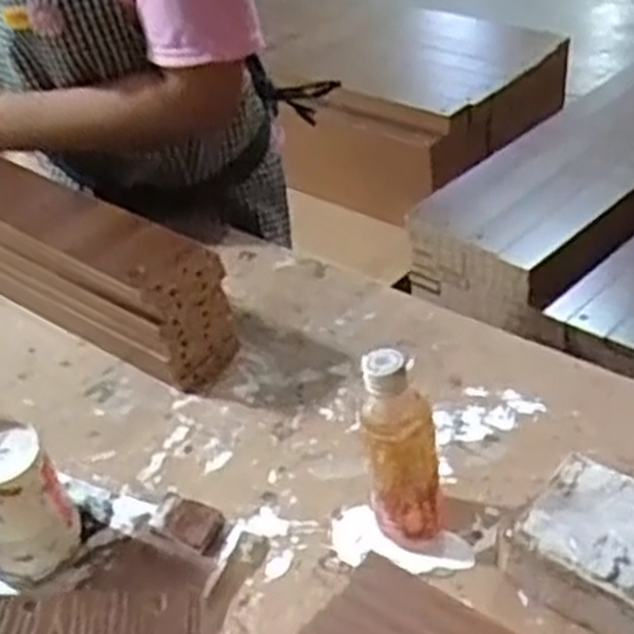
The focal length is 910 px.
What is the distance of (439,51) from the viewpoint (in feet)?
8.762

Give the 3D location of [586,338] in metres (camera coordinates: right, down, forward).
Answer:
(0.514, 0.040, 1.713)

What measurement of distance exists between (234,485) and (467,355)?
0.856 ft

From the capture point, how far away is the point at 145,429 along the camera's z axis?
887mm

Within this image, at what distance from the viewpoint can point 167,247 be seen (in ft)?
2.799

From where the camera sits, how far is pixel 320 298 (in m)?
1.005

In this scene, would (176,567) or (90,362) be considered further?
(90,362)

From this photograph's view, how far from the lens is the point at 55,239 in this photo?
2.997 feet

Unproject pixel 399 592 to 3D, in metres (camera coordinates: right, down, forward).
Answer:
(0.051, 0.171, 0.560)

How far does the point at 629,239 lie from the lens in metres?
1.880

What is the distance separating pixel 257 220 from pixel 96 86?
0.255 metres

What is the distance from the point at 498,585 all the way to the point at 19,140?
73.8 centimetres

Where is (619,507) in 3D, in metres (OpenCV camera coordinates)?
(0.218, 0.138, 0.642)

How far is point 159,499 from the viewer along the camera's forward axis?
0.805 m

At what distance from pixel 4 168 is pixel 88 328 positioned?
0.210 m

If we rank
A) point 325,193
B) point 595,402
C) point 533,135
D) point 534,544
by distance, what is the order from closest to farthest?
point 534,544 → point 595,402 → point 533,135 → point 325,193

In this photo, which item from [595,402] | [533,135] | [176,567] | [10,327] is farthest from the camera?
[533,135]

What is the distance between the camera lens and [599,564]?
2.012ft

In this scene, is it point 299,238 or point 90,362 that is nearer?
point 90,362

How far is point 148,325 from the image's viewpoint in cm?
87.0

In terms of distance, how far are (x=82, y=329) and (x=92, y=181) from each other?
22.6cm

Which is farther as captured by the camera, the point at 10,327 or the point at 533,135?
the point at 533,135

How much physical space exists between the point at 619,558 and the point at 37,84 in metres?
0.806
